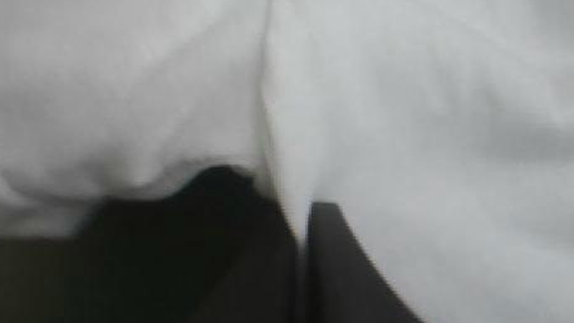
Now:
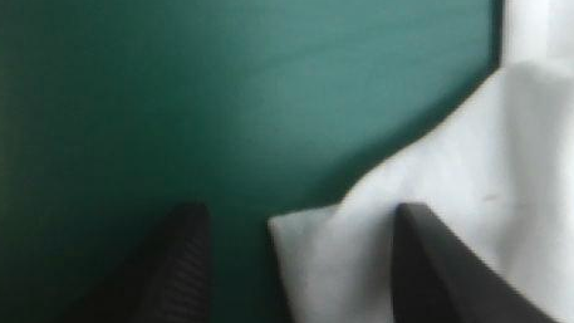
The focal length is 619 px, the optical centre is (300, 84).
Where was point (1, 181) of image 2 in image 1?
out of view
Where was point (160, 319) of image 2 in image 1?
on the gripper
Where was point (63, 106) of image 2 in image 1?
out of view
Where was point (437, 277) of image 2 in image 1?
on the gripper
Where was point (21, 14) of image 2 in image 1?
out of view
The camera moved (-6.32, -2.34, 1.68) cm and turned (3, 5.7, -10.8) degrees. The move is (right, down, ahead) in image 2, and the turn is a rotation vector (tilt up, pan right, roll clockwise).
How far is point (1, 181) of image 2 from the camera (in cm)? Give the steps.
In image 1: out of view, so can't triangulate
Estimated depth: about 11.7 cm
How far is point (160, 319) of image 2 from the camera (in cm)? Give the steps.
In image 1: it moves with the camera, so can't triangulate
Estimated depth: about 8.4 cm
